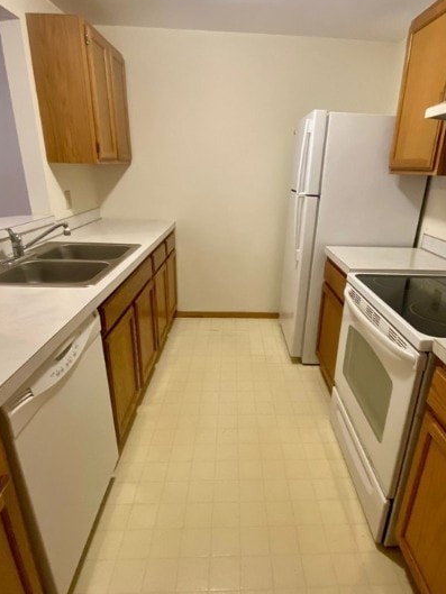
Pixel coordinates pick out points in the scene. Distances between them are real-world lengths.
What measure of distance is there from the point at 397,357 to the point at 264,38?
2.60 m

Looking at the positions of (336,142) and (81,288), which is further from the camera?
(336,142)

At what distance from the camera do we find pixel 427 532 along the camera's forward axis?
104 cm

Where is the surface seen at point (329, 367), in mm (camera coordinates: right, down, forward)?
(677, 443, 2127)

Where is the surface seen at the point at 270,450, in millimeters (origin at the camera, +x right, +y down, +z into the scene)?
(255, 803, 1798)

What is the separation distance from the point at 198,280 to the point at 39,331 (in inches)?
88.2

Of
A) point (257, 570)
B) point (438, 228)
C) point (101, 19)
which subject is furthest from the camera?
point (101, 19)

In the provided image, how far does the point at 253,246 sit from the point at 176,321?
1.00 meters

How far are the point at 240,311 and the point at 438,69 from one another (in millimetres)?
2296

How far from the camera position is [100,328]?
142 cm

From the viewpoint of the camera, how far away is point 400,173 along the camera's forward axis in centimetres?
196

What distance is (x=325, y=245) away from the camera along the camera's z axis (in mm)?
2213

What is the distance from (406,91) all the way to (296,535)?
224cm

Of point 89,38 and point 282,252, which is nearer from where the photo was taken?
point 89,38

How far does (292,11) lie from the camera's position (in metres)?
2.16

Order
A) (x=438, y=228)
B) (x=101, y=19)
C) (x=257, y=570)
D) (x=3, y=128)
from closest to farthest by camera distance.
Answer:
(x=257, y=570)
(x=438, y=228)
(x=101, y=19)
(x=3, y=128)

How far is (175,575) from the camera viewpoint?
1272 millimetres

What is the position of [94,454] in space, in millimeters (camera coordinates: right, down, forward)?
(-471, 589, 1344)

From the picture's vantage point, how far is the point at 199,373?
97.0 inches

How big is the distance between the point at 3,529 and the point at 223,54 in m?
3.02

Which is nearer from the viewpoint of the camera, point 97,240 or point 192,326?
point 97,240

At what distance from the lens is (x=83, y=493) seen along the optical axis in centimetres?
124

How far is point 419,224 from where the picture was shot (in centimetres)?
217
